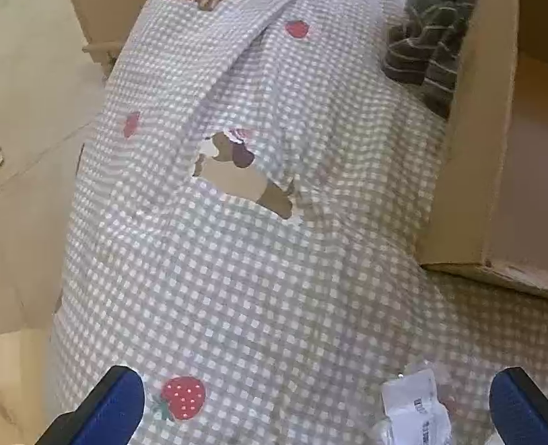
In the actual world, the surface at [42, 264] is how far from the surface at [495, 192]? 90.9 centimeters
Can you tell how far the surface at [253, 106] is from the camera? 28.8 centimeters
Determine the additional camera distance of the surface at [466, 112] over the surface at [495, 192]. 6.5 centimeters
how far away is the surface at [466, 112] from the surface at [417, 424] 17.2 centimeters
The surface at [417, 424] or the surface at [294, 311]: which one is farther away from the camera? The surface at [294, 311]
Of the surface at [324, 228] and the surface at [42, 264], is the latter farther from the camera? Yes
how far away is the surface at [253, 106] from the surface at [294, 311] 15.1 centimeters
